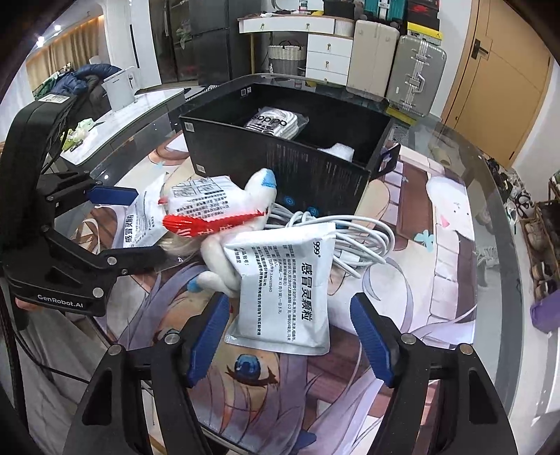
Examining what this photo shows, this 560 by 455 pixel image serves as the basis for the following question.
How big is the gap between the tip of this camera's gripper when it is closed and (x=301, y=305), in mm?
10

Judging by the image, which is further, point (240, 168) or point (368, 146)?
point (368, 146)

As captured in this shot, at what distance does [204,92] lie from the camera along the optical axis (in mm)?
404

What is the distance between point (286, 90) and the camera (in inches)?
8.05

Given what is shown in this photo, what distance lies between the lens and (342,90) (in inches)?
18.66

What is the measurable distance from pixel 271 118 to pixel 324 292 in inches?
7.82

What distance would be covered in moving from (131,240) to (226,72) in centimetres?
217.4

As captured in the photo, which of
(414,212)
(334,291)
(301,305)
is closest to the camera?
(301,305)

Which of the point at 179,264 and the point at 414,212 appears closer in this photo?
the point at 179,264

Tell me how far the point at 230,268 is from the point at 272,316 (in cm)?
3.8

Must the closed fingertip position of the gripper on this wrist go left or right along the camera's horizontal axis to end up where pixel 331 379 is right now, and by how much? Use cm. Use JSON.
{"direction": "right", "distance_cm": 2.5}

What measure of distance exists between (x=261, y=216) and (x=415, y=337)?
10.9cm

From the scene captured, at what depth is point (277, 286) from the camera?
121 millimetres

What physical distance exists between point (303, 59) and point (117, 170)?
177.3 cm

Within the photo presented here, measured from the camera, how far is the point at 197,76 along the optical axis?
64.69 inches

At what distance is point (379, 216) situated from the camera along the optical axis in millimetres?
194

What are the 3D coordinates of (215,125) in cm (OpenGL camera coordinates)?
(-6.0, 9.4, -14.7)

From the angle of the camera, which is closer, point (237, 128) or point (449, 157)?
point (237, 128)

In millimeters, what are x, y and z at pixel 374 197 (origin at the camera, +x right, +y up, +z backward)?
(87, 46, -207)

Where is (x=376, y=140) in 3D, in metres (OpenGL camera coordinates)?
(0.092, 0.108, -0.199)

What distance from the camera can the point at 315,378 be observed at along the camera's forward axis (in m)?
0.118

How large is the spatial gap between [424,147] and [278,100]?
0.299m

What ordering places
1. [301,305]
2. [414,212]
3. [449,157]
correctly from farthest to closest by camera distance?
[449,157] > [414,212] > [301,305]

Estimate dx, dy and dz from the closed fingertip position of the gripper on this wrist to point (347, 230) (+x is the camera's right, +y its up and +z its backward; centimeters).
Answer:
(3.8, 4.4, -1.4)

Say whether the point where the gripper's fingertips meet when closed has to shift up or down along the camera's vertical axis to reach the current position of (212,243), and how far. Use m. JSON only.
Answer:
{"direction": "up", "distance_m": 0.036}

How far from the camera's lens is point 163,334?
126mm

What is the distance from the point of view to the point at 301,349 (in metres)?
0.126
